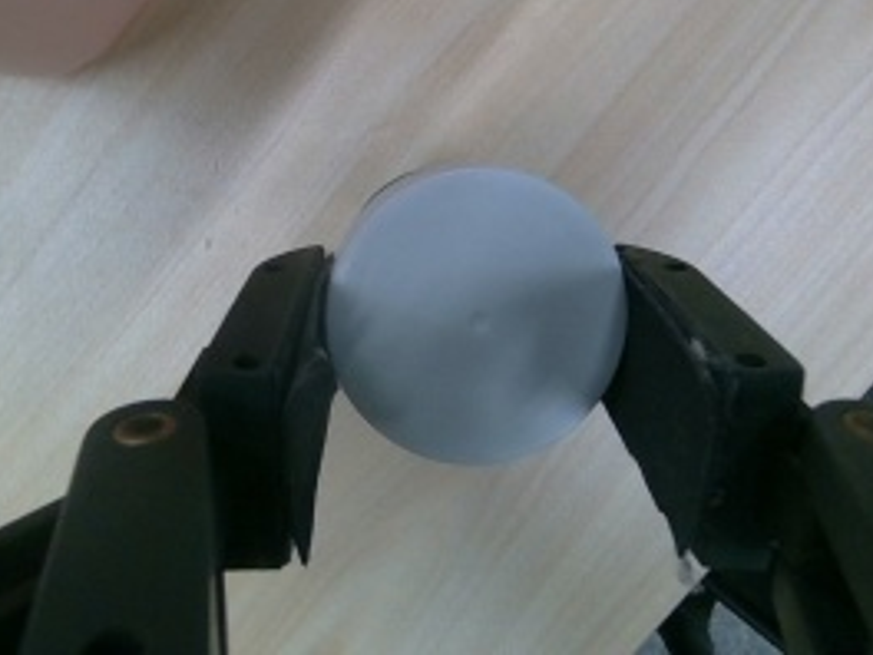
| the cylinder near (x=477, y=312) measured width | 3.9 centimeters |
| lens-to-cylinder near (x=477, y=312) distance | 9.4 centimeters |
